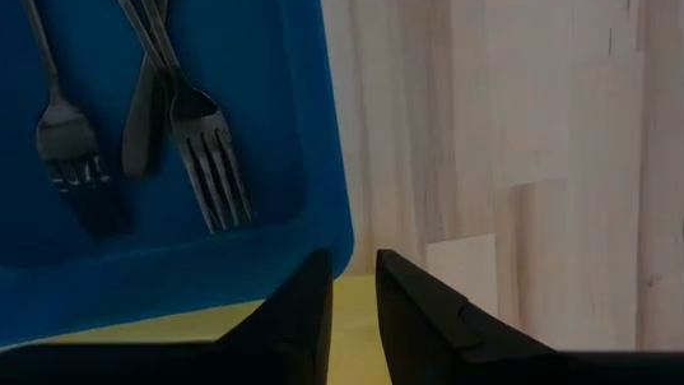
<question>Checking: how far is the spot at pixel (55, 242) from my camera right now?</question>
<answer>roughly 19.7 centimetres</answer>
<question>Work out how far the spot at pixel (154, 143) is from the spot at pixel (55, 242).</question>
<answer>roughly 7.1 centimetres</answer>
<question>Which is farther out, the spot at pixel (233, 222) or the spot at pixel (520, 245)?</question>
<answer>the spot at pixel (520, 245)</answer>
<question>Give me the range from the camera to the spot at pixel (154, 143).</question>
<answer>roughly 19.6 centimetres</answer>
<question>depth from camera for the spot at pixel (70, 222)</question>
<answer>roughly 19.6 centimetres</answer>
<question>camera to the spot at pixel (22, 46) distance pls</question>
<answer>roughly 18.1 centimetres</answer>
